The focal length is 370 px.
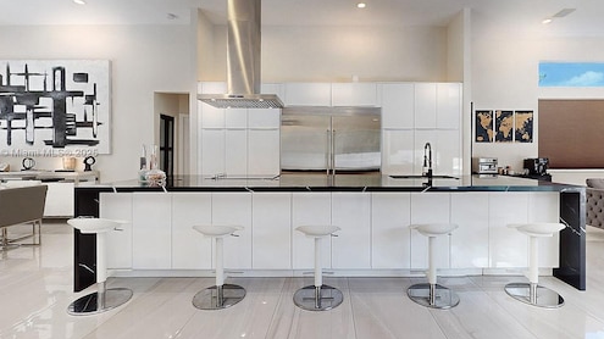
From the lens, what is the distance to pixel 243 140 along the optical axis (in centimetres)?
559

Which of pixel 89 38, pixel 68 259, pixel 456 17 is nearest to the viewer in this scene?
pixel 68 259

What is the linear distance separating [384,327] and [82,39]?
263 inches

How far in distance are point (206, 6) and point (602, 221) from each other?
6.26 metres

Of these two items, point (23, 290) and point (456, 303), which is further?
point (23, 290)

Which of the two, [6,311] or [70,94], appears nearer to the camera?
[6,311]

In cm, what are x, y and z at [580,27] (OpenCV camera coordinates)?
(464, -237, 565)

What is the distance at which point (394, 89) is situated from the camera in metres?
5.49

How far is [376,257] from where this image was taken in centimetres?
341

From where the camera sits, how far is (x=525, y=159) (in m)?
6.28

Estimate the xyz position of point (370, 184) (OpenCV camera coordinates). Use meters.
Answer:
(0.60, 0.13, 3.16)

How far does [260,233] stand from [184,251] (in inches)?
28.3

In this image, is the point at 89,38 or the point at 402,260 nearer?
the point at 402,260

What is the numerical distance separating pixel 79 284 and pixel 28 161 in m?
4.27

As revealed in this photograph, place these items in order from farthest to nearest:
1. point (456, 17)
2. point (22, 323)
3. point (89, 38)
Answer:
point (89, 38) > point (456, 17) > point (22, 323)

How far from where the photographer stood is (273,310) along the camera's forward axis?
9.57ft

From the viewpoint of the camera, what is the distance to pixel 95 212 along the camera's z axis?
3.54 metres

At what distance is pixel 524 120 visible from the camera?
6259 millimetres

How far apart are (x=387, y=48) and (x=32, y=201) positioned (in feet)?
18.1

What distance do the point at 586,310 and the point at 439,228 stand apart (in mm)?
1268

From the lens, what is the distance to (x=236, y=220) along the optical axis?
3.47 meters

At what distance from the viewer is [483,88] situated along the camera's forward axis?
6.29 m

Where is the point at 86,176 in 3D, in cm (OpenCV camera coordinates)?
(-351, 10, 633)
